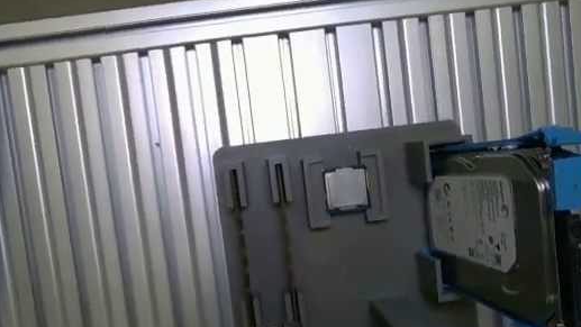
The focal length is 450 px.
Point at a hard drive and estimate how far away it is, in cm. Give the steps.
Position in the image: (502, 199)
Edges: (507, 142), (507, 315)
Size in the image = 315 - 142 = 173 px
Actual size ~ 10.6 cm
Distance = focal length * actual size / size in the image = 450 * 10.6 / 173 = 27.6 cm
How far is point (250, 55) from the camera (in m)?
0.37
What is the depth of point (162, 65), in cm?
37.0
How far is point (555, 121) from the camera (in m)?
0.37
